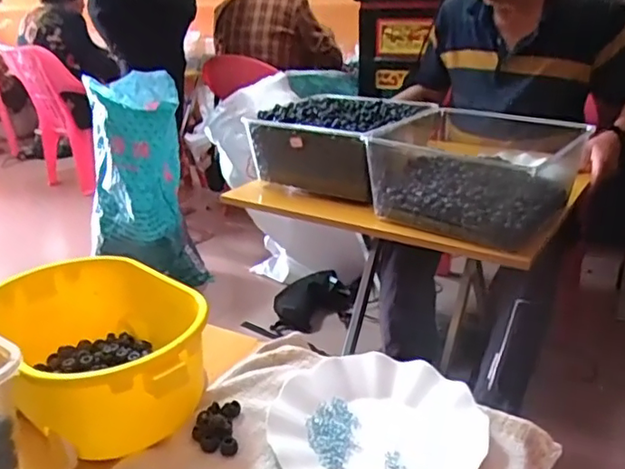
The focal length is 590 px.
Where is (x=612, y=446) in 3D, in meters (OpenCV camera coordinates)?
(0.658, 0.466, 1.291)

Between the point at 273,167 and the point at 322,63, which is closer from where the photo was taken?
the point at 273,167

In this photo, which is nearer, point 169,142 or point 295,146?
point 295,146

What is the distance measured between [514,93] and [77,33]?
6.049 feet

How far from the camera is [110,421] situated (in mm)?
464

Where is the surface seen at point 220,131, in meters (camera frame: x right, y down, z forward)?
(-0.276, -0.309, 1.768)

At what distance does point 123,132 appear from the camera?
155.6 cm

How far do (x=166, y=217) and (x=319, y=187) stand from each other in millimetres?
712

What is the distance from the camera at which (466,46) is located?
4.771ft

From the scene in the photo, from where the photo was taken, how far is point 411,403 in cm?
54.8

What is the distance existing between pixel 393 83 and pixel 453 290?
2.373 feet

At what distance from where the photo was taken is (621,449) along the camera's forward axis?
1.293 m

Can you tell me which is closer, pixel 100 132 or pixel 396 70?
pixel 100 132

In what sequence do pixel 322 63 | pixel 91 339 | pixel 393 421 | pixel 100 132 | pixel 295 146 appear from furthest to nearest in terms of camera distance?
pixel 322 63
pixel 100 132
pixel 295 146
pixel 91 339
pixel 393 421

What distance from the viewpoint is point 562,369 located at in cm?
136.7

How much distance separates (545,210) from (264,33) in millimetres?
1458

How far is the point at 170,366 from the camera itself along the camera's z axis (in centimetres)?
47.6

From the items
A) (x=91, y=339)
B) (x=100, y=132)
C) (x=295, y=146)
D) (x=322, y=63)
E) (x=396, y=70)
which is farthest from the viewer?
(x=322, y=63)

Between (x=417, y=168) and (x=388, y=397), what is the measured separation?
54.3cm

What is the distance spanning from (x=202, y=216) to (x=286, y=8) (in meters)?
0.926

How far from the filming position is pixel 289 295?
1681mm

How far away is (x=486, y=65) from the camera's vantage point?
4.614 feet

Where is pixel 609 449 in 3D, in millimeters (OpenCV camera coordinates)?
(651, 472, 1292)
